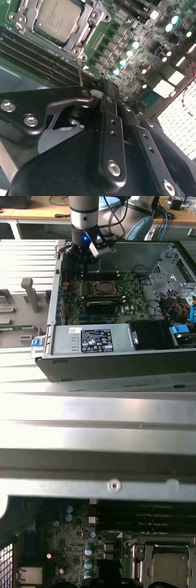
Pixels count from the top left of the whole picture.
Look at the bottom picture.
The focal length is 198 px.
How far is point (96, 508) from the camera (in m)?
0.22
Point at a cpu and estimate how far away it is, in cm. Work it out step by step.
Pixel: (172, 567)
Edges: (150, 567), (187, 571)
Size in pixels = √((187 − 150)² + (571 − 567)²) = 37 px
Actual size ≈ 4.3 cm
Distance = focal length × actual size / size in pixels = 198 × 4.3 / 37 = 23.0 cm
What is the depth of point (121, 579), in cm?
11.8
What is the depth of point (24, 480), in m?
0.08
